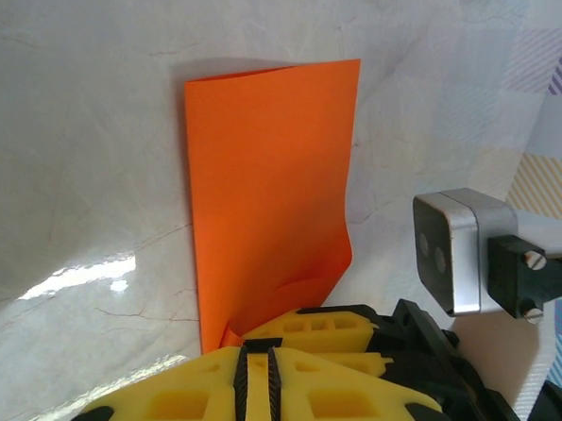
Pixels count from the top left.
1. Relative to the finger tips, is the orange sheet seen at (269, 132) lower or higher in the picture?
higher
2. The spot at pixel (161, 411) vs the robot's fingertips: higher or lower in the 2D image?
lower
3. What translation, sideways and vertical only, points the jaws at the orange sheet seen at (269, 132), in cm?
0.5cm to the right and 4.3cm up
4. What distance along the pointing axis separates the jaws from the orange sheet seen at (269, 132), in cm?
about 7.1cm
